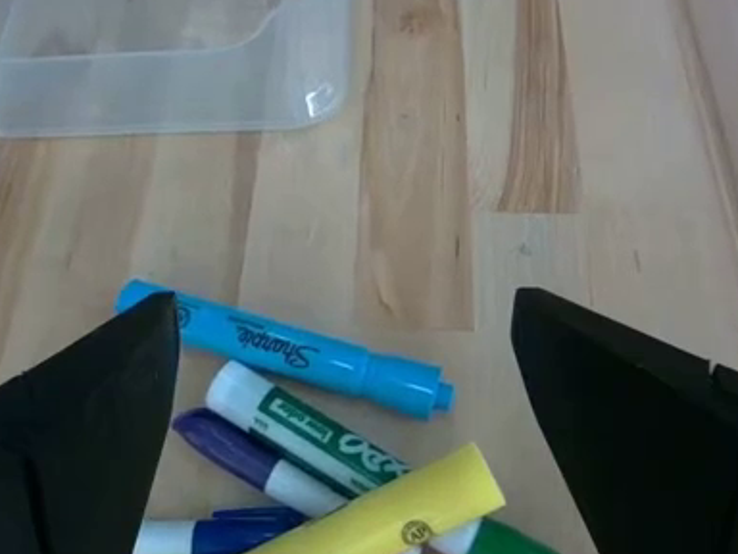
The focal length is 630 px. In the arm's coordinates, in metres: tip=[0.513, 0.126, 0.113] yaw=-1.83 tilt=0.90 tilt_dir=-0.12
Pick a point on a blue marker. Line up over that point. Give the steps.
Blue marker: at (291, 352)
Spot straight below the gripper: (395, 445)
Gap right in the picture ≈ -0.032 m
Gap up in the picture ≈ 0.028 m
Picture right, in the arm's axes = (cos(yaw), sin(yaw)) = (cos(-1.83), sin(-1.83)) = (-0.256, -0.967)
Picture up, in the arm's axes = (-sin(yaw), cos(yaw)) = (0.967, -0.256)
Move = gap right × picture right + gap up × picture up = -0.032 × (-0.256, -0.967) + 0.028 × (0.967, -0.256) = (0.035, 0.024) m
Goal = tip + move = (0.513, 0.126) + (0.035, 0.024) = (0.548, 0.150) m
Distance to move = √(0.035² + 0.024²) = 0.042 m
Lined up before moving (within 0.02 m)? 0.042 ≥ 0.02, so no
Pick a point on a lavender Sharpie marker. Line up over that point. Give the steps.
Lavender Sharpie marker: at (214, 435)
Spot straight below the gripper: (395, 445)
Gap right in the picture ≈ -0.059 m
Gap up in the picture ≈ 0.003 m
Picture right, in the arm's axes = (cos(yaw), sin(yaw)) = (cos(-1.83), sin(-1.83)) = (-0.256, -0.967)
Picture up, in the arm's axes = (-sin(yaw), cos(yaw)) = (0.967, -0.256)
Move = gap right × picture right + gap up × picture up = -0.059 × (-0.256, -0.967) + 0.003 × (0.967, -0.256) = (0.018, 0.056) m
Goal = tip + move = (0.513, 0.126) + (0.018, 0.056) = (0.531, 0.182) m
Distance to move = √(0.018² + 0.056²) = 0.059 m
Lined up before moving (within 0.02 m)? 0.059 ≥ 0.02, so no
